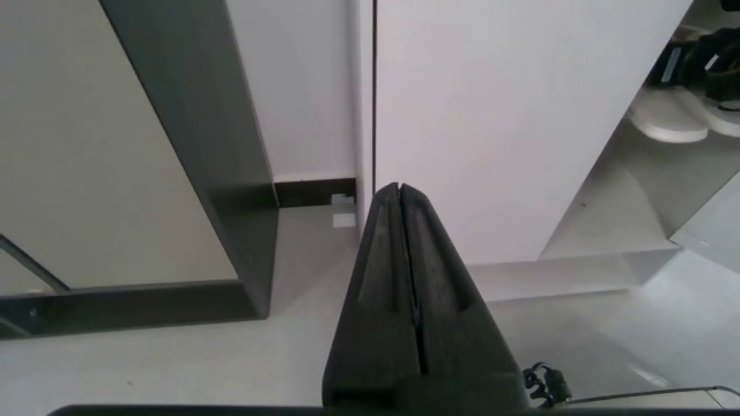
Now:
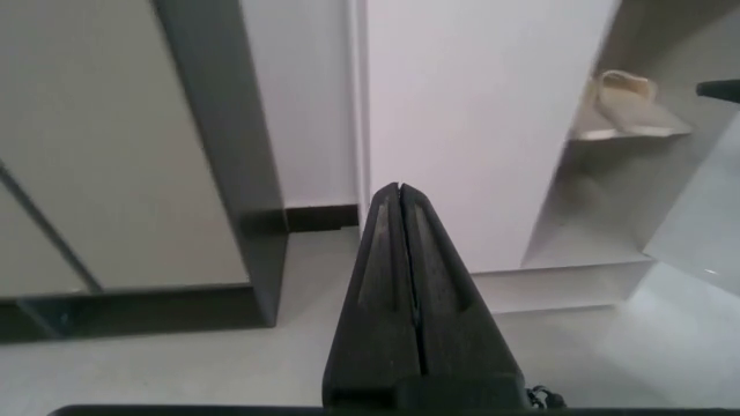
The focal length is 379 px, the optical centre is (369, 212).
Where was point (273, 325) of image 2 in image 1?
[265, 316]
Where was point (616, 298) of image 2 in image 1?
[632, 283]
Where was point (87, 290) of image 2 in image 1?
[51, 290]
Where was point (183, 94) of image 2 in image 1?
[135, 73]
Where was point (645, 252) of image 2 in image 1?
[673, 239]
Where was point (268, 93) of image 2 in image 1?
[249, 52]
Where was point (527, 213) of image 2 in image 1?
[555, 206]
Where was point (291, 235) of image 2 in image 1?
[282, 210]
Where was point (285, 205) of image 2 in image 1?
[273, 179]
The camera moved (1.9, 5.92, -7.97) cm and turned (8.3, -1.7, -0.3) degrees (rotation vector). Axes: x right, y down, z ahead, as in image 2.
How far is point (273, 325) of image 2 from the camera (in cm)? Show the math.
Match in image 1: (265, 316)
Lens distortion: small
Corrected for the turn = (265, 316) rotated by (-8.3, 1.7, 0.3) degrees = (271, 376)
Parallax in y = 376 − 325 = 51 px
Pixels from centre = 376 − 212 = 164 px
Depth = (focal length × move down − pixels from centre × move ahead) / parallax = (379 × 5.92 − 164 × (-7.97)) / 51 = (2243.68 − (-1307.08)) / 51 = 3550.76 / 51 = 69.6 cm
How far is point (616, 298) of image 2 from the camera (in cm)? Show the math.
Match in image 1: (632, 283)
Lens distortion: small
Corrected for the turn = (632, 283) rotated by (-8.3, 1.7, 0.3) degrees = (659, 346)
Parallax in y = 346 − 298 = 48 px
Pixels from centre = 346 − 212 = 134 px
Depth = (focal length × move down − pixels from centre × move ahead) / parallax = (379 × 5.92 − 134 × (-7.97)) / 48 = (2243.68 − (-1067.98)) / 48 = 3311.66 / 48 = 69.0 cm
